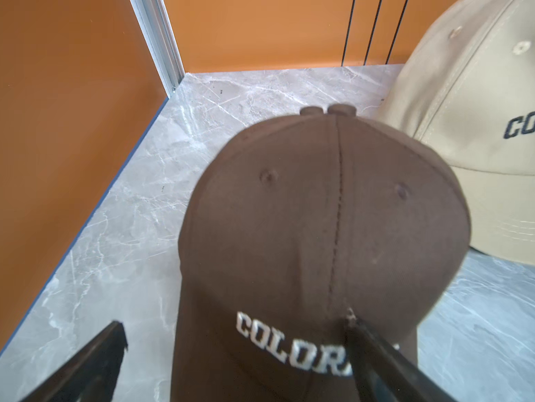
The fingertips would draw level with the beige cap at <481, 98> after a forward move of 142 millimeters.
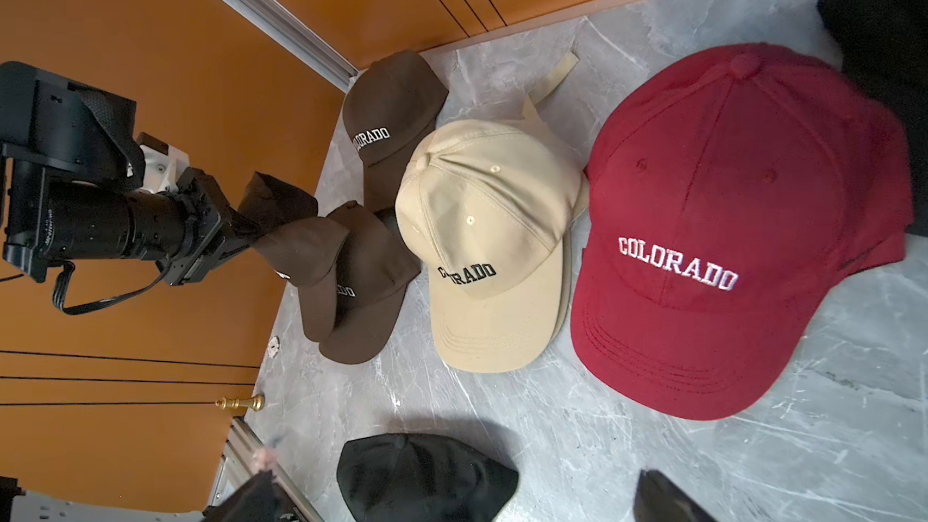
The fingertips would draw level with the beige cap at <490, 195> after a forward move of 279 millimeters.
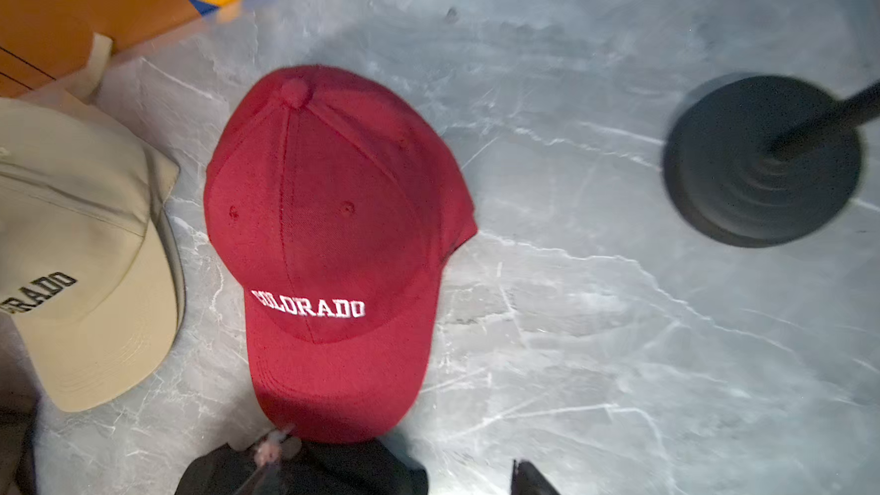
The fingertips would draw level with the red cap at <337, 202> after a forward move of 129 millimeters.
